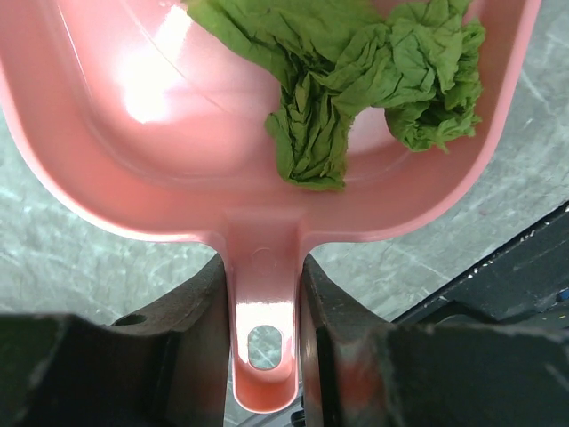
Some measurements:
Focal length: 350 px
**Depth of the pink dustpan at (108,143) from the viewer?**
12.5 cm

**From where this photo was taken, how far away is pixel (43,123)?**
10.1 cm

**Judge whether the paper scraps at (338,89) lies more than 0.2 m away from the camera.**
no

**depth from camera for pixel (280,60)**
10.8 cm

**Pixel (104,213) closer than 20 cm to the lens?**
yes

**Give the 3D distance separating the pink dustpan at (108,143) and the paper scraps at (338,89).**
8.3 cm

